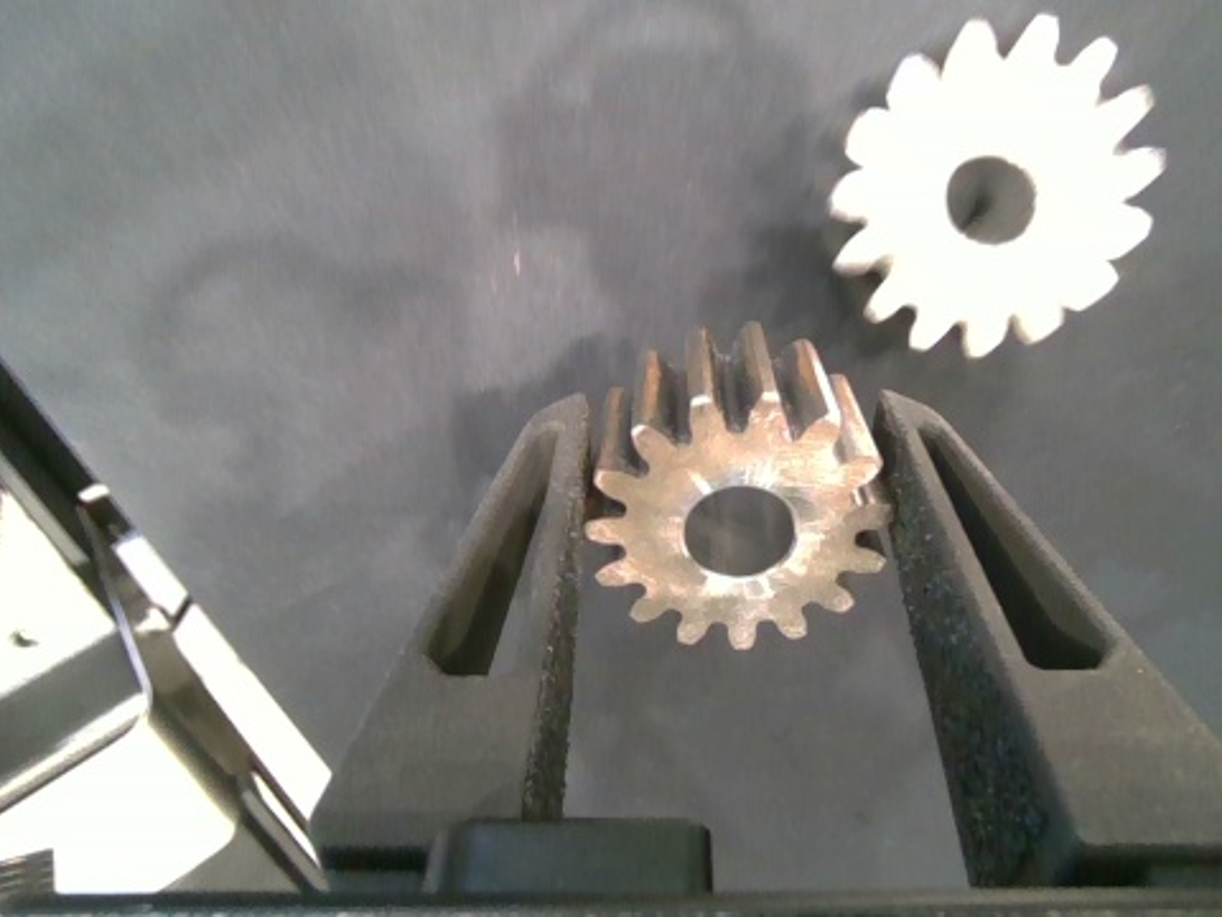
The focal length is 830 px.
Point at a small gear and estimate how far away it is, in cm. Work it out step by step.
Position in the image: (994, 113)
Opposite edges: (908, 60), (1080, 306)
Size in pixels = sqrt((1080 - 908)**2 + (306 - 60)**2) = 300 px
True size ~ 4.9 cm
Depth = focal length * true size / size in pixels = 830 * 4.9 / 300 = 13.6 cm
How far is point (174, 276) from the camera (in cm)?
17.5
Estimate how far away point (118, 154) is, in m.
0.166
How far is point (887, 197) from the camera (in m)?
0.132
